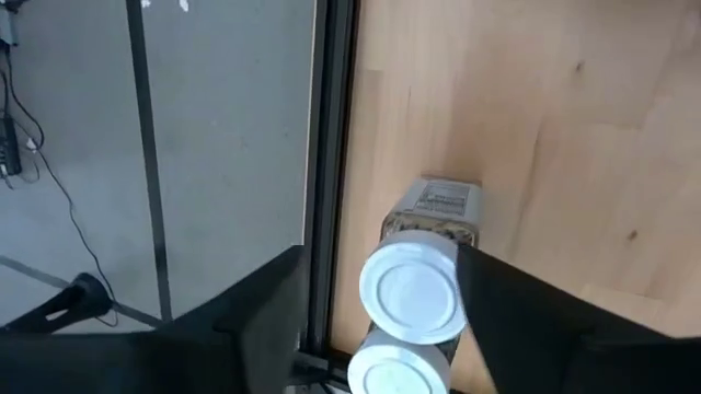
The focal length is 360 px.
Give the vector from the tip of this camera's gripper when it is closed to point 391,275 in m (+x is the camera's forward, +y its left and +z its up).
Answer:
(0.023, -0.004, -0.009)

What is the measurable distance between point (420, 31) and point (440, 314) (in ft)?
0.509

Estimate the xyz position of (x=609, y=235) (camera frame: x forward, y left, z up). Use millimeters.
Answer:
(198, -144, -20)

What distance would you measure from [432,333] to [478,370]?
0.153m

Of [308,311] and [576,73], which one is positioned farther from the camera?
[308,311]

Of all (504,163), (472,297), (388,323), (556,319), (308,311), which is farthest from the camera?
(308,311)

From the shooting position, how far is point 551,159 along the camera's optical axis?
19.7 centimetres

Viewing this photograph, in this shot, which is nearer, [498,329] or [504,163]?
[498,329]

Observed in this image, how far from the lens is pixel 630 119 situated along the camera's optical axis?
0.179 metres

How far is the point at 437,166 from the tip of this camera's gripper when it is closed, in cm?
12.4

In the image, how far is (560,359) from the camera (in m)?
0.061

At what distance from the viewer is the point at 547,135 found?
0.194 m

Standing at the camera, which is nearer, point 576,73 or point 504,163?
point 576,73

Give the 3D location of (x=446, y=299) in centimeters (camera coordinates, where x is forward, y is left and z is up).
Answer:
(12.8, -3.4, -3.6)

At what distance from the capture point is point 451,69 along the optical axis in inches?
7.89

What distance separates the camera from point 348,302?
274mm

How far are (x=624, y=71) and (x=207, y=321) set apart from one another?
0.213 metres

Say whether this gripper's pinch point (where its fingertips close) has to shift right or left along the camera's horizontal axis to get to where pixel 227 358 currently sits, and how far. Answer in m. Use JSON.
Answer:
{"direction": "left", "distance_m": 0.028}

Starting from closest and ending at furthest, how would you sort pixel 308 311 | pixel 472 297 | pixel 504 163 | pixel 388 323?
pixel 472 297
pixel 388 323
pixel 504 163
pixel 308 311

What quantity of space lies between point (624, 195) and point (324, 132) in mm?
173

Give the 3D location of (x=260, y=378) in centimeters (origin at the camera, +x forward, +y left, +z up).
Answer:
(6.2, 1.6, -3.1)

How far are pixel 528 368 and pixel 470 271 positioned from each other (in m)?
0.028

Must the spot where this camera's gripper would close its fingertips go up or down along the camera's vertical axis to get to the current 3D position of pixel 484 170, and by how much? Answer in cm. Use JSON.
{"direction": "up", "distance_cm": 3.7}

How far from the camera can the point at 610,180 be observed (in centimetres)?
19.0

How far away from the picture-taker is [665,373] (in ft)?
0.140

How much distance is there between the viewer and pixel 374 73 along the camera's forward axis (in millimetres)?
216

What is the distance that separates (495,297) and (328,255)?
0.569ft
